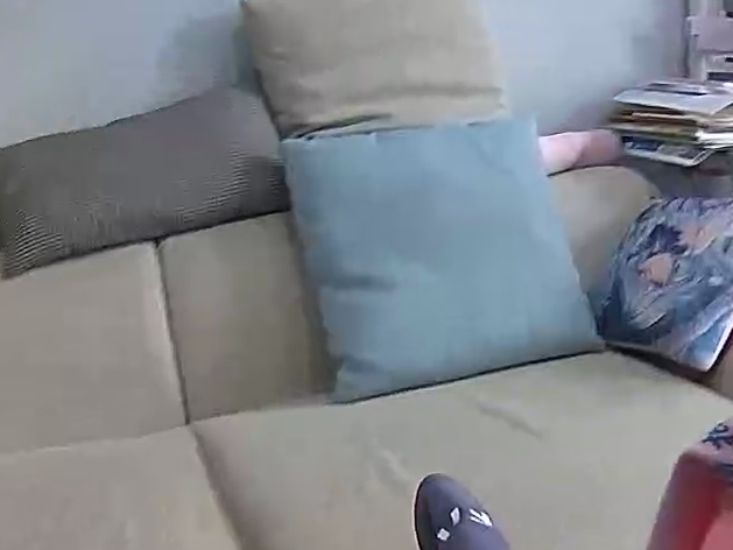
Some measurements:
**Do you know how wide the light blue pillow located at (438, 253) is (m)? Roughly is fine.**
~0.42m

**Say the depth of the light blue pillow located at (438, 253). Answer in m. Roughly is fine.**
~1.30m

